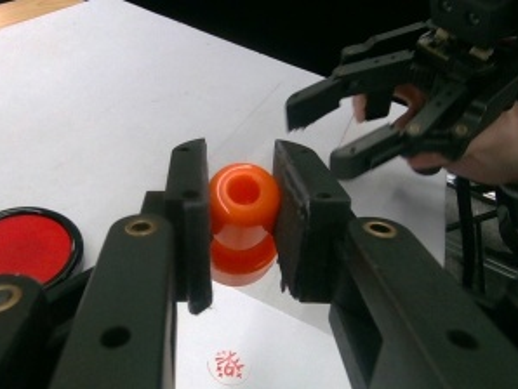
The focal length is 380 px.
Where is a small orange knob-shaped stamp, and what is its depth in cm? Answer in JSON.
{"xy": [242, 186], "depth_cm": 10.1}
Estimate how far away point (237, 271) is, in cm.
10.5
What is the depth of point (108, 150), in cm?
30.5
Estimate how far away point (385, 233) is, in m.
0.08
